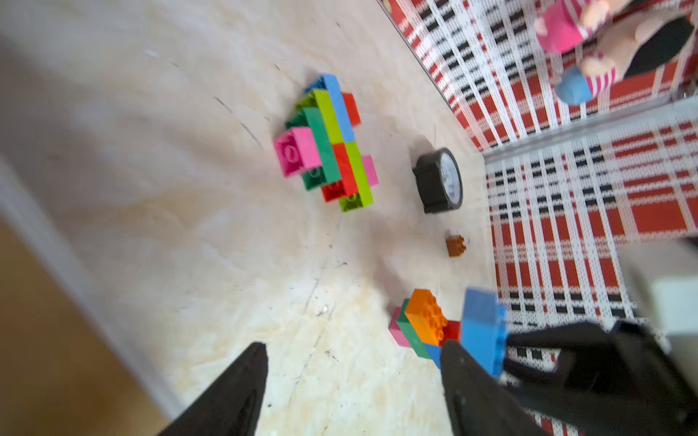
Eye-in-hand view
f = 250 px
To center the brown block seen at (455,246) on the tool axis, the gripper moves 7.5 inches right and 6.5 inches down.
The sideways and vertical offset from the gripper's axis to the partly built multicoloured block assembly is 0.8 inches left and 1.6 inches up.
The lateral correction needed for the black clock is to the right.
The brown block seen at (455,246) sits 16.1 inches from the gripper's fingertips.
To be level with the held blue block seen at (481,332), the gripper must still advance 1.5 inches.
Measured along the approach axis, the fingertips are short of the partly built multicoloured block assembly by 6.6 inches.
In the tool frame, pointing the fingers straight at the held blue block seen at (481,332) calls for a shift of 3.0 inches right and 1.4 inches down.
